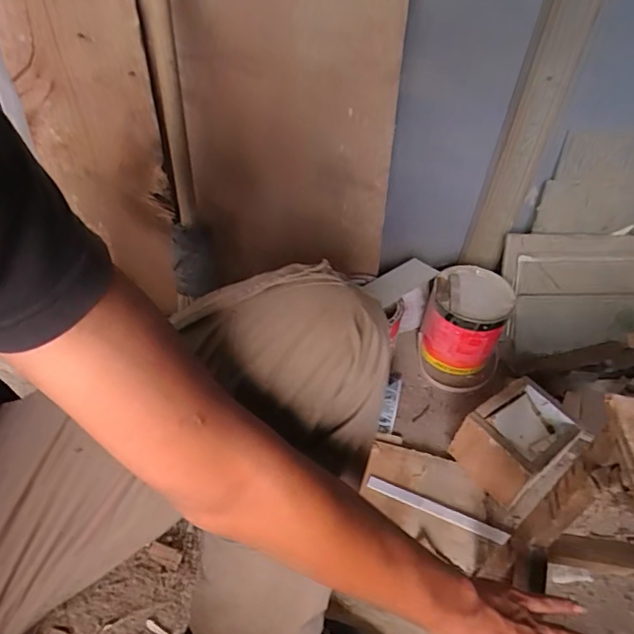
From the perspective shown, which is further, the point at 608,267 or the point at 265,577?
the point at 608,267

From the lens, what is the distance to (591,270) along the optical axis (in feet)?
3.11

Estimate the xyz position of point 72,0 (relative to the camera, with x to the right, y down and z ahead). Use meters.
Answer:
(-0.311, -0.403, 0.610)

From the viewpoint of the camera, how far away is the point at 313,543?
30.4cm

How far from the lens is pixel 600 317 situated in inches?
37.95

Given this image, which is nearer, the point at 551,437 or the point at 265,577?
the point at 265,577

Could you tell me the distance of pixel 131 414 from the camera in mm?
244

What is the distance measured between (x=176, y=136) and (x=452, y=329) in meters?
0.56

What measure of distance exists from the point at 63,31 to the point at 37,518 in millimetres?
611

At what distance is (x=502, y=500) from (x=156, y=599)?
53.2 centimetres

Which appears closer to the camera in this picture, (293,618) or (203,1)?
(293,618)

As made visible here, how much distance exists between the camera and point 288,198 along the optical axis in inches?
33.13

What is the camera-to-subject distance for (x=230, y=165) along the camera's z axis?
81.7 centimetres

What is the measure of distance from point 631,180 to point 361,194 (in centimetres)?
57.5

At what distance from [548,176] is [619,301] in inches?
11.36

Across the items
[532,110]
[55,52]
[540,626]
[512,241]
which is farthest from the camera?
[512,241]

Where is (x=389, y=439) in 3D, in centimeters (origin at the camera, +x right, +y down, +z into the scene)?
(12.4, 20.8, 81.8)

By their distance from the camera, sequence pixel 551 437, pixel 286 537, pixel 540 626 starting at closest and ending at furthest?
pixel 286 537
pixel 540 626
pixel 551 437

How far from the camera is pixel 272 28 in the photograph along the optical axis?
0.71m

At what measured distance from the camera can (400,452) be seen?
801 millimetres

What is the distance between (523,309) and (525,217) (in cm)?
22.7

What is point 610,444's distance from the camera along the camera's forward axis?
1.266 ft

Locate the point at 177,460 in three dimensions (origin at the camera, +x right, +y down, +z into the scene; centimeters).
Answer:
(-7.5, 7.7, 25.7)
